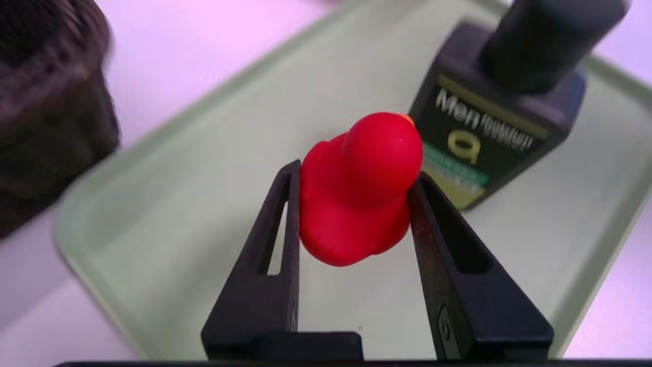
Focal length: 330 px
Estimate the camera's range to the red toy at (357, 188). ~98 millimetres
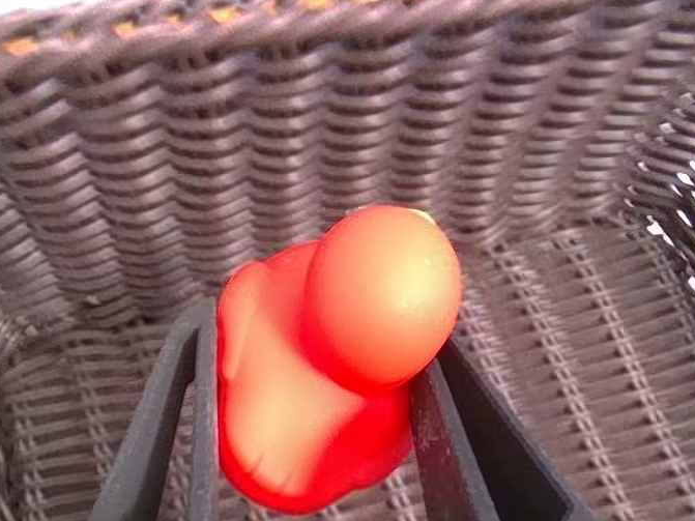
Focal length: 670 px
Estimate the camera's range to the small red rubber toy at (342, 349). ~94 millimetres
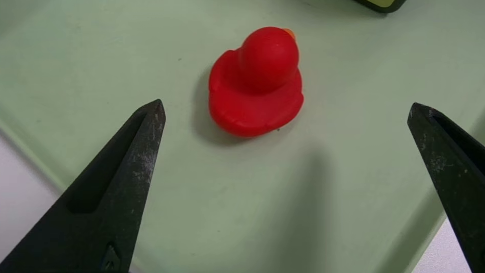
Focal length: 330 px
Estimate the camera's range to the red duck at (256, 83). ~143 millimetres
